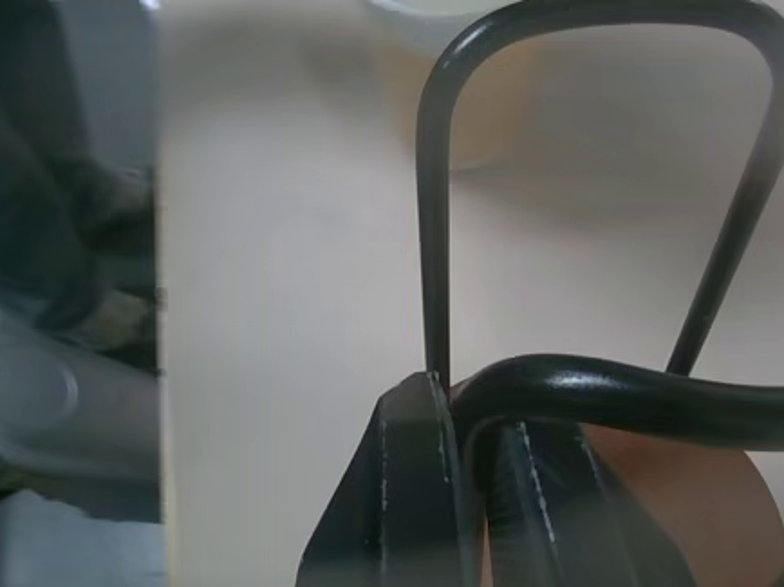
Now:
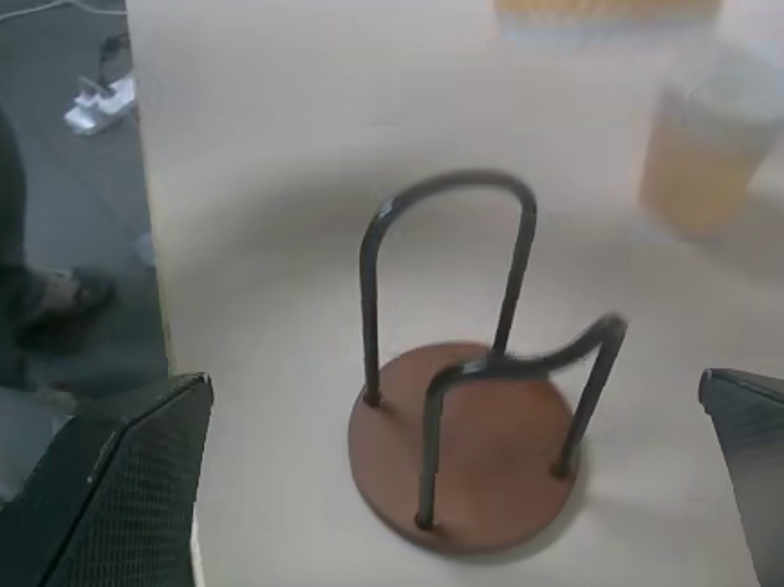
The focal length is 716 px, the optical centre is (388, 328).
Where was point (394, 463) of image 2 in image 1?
hidden
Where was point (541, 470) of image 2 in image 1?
hidden
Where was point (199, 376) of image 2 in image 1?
on the gripper
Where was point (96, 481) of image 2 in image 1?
on the gripper
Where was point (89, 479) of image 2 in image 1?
on the gripper
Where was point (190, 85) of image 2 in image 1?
out of view
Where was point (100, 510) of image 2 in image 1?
on the gripper
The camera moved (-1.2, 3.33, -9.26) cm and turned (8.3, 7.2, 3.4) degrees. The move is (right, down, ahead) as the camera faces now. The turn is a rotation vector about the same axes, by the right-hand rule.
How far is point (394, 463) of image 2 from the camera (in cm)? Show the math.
Match in image 1: hidden, so can't triangulate
Depth by eye ~ 31.4 cm
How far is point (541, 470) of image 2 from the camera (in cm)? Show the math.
Match in image 1: hidden, so can't triangulate
Depth by eye ~ 31.2 cm
